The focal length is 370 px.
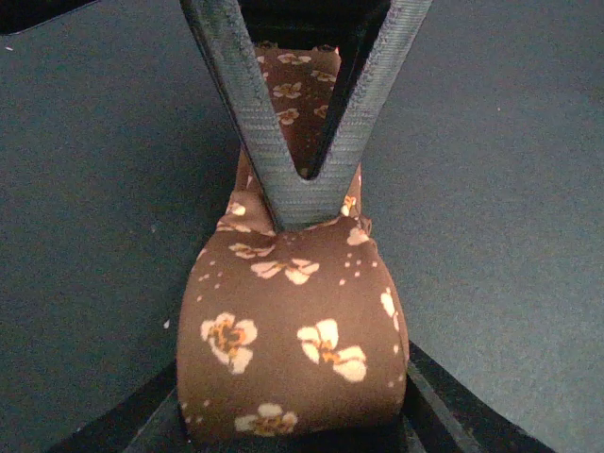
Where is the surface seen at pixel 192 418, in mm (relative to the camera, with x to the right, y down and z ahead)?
(-19, 32, 62)

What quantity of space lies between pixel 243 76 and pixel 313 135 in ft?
0.087

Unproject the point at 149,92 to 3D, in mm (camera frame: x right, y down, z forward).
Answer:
(-64, -57, 155)

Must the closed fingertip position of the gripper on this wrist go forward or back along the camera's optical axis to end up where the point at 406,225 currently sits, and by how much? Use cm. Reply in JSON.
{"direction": "forward", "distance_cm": 2.7}

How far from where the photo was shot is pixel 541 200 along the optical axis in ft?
0.420

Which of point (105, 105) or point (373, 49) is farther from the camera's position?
point (105, 105)

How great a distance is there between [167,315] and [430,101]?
0.130m

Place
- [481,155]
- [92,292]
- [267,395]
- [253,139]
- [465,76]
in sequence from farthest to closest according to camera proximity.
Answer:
[465,76], [481,155], [92,292], [253,139], [267,395]

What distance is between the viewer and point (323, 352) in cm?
6.4

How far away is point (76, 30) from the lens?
17.7 centimetres

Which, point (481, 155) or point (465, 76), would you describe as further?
point (465, 76)

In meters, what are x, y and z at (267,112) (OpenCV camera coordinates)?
(-0.008, -0.027, 0.084)

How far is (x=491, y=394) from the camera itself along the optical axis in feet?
0.314

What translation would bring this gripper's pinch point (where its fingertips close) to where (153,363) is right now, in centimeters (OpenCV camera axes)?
(-4.1, 0.3, 0.3)

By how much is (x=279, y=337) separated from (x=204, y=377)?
0.56 inches

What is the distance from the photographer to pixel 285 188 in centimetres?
8.7

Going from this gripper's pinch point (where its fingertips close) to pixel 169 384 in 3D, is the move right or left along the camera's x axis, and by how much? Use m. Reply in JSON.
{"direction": "left", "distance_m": 0.025}

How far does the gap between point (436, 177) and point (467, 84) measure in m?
0.057

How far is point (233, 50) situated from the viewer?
0.267 feet

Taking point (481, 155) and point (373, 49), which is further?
point (481, 155)

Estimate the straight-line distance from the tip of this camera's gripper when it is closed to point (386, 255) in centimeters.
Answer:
4.1

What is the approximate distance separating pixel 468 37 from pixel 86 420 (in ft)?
0.698

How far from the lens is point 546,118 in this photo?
14.9cm

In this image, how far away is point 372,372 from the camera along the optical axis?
0.216 ft

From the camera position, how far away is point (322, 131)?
0.332 feet

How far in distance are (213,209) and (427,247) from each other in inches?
2.81

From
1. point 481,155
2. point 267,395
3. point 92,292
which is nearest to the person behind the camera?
point 267,395
